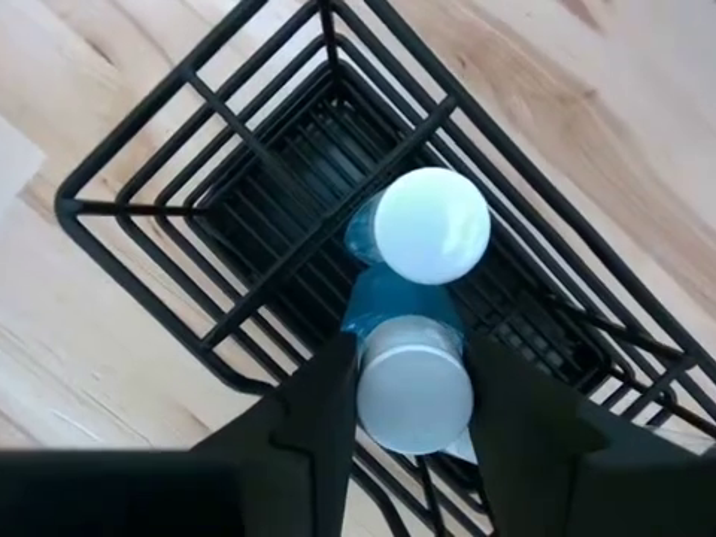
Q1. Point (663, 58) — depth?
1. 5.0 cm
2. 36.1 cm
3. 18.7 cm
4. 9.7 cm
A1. 3

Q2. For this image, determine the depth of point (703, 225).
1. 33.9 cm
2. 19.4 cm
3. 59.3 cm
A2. 2

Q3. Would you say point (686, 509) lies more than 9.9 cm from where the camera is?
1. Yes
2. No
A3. 2

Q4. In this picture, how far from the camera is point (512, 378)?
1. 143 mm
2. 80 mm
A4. 2

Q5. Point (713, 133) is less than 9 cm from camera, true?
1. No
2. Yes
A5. 1

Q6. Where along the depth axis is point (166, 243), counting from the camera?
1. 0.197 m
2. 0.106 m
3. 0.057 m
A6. 1

